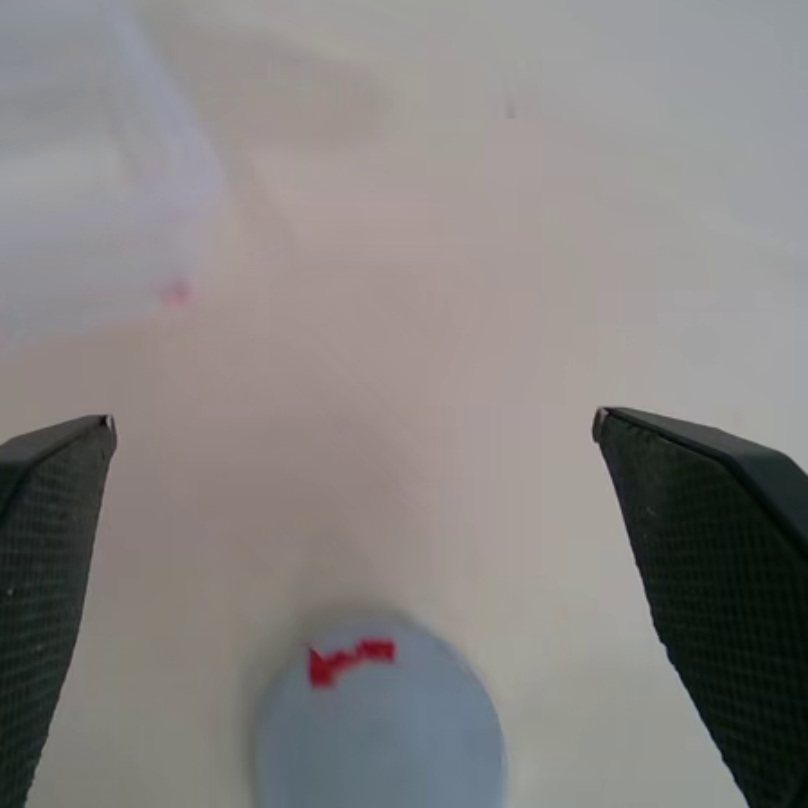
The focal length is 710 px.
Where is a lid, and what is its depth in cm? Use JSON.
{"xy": [377, 729], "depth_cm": 13.8}
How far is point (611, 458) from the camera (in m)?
0.099
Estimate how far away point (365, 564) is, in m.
0.156
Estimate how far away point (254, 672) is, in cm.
14.5
